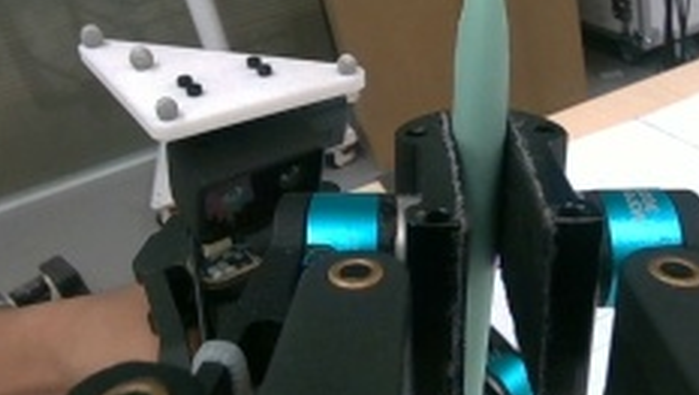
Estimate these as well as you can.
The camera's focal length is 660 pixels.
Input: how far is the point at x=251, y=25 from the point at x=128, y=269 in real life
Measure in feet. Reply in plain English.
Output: Measured in 3D, the distance from the point at x=128, y=269 to the point at x=251, y=25 is 3.5 feet.
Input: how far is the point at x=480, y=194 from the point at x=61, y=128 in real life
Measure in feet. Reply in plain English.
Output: Measured in 3D, the distance from the point at x=61, y=128 to the point at x=480, y=194 is 8.6 feet.
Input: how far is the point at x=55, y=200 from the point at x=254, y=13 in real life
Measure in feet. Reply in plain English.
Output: Measured in 3D, the distance from the point at x=254, y=13 to the point at x=55, y=200 is 3.3 feet.
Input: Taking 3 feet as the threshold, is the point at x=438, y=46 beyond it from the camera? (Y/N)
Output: Y
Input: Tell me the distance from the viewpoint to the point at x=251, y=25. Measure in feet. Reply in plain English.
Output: The camera depth at the point at x=251, y=25 is 8.1 feet.
